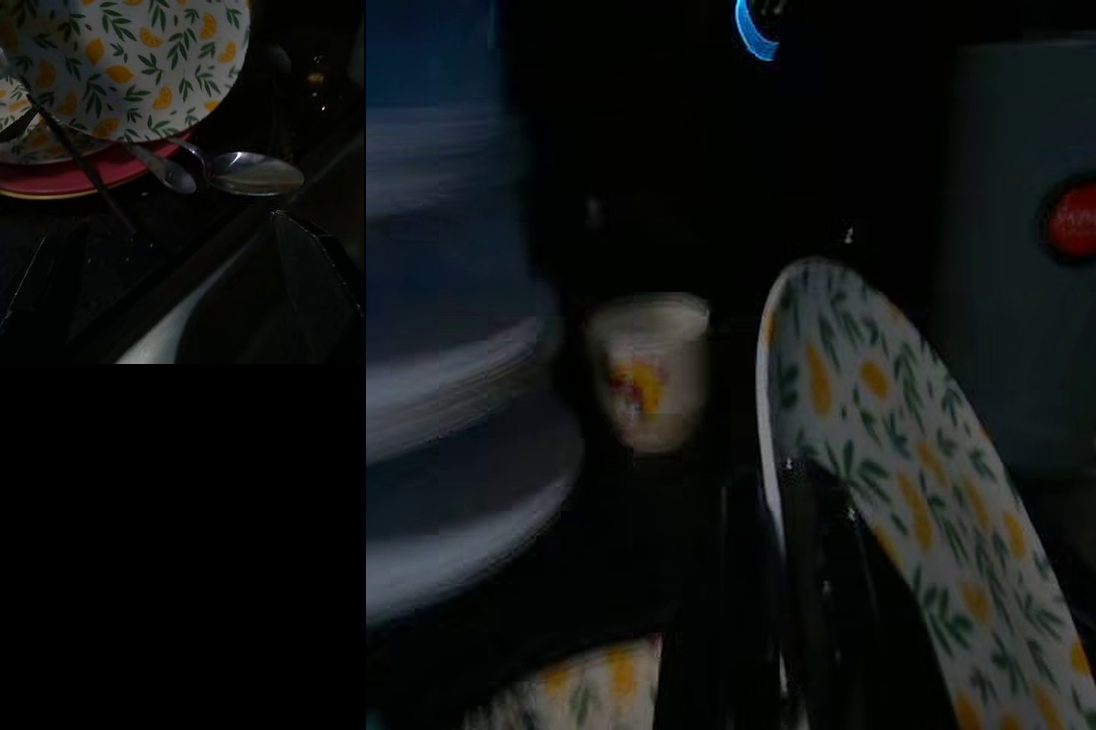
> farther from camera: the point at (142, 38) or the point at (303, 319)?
The point at (142, 38).
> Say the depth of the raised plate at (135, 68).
~23.9 centimeters.
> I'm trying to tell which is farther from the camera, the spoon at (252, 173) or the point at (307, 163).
The point at (307, 163).
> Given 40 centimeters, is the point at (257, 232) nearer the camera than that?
Yes.
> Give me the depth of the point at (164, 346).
~17.3 centimeters.
